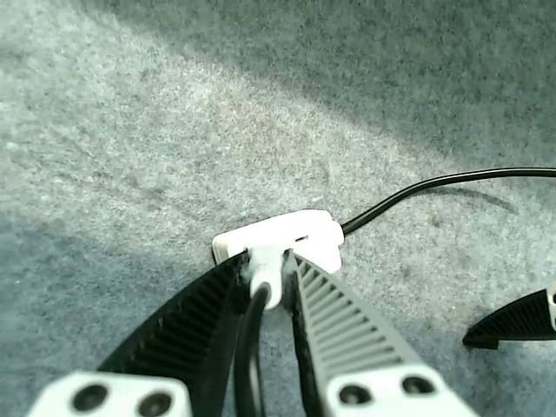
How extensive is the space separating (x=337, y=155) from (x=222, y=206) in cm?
5.9

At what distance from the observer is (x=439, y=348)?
210 mm

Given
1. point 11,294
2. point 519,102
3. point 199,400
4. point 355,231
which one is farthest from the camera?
point 519,102

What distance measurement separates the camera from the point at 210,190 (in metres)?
0.162

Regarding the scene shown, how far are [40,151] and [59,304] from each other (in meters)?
0.055

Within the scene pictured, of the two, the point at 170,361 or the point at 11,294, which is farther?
the point at 11,294

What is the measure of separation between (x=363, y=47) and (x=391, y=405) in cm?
16.3

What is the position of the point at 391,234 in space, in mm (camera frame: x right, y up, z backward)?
(57, -13, -196)

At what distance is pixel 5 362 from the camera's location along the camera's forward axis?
137 mm

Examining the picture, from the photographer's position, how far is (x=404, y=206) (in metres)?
0.198

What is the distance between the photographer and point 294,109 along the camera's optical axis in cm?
17.5

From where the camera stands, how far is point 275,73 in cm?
17.1

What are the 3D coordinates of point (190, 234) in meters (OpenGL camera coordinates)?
(-0.036, -0.010, -0.160)

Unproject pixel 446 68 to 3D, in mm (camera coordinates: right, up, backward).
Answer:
(88, 74, -206)

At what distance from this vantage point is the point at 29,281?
5.49 inches

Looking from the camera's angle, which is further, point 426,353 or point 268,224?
point 426,353

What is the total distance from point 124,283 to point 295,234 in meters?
0.069

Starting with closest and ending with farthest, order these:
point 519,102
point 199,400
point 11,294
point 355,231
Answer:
1. point 199,400
2. point 11,294
3. point 355,231
4. point 519,102

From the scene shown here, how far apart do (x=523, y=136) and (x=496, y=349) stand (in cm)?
12.2

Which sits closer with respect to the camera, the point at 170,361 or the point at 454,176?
the point at 170,361

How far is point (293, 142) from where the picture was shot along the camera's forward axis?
0.574 ft

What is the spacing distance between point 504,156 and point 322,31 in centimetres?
12.7

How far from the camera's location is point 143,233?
0.153 meters
